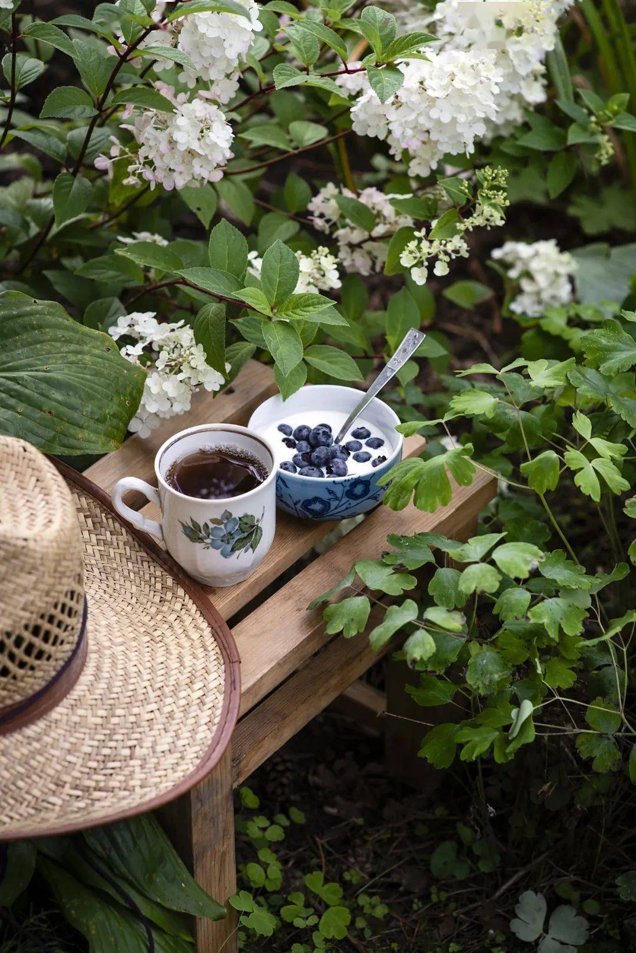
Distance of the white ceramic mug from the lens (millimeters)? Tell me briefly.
925 millimetres or so.
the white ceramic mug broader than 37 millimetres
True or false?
true
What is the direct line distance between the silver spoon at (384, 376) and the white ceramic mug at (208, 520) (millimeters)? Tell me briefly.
Roughly 188 millimetres.
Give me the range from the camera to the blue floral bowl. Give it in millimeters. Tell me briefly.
About 981 millimetres from the camera.
